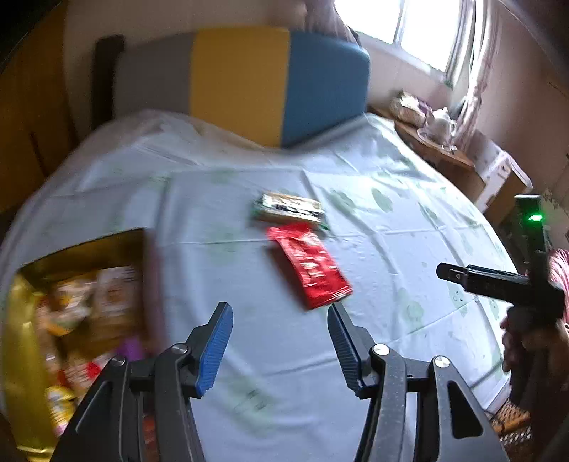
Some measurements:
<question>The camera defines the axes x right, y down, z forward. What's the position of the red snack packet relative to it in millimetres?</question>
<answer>[35, 20, 258]</answer>
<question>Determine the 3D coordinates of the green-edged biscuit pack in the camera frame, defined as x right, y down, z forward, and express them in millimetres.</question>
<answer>[16, -59, 312]</answer>
